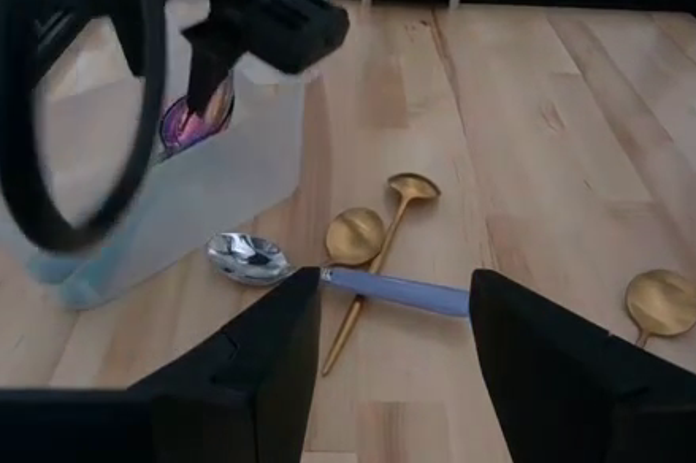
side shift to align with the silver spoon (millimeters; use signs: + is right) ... -78
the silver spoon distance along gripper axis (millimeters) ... 188
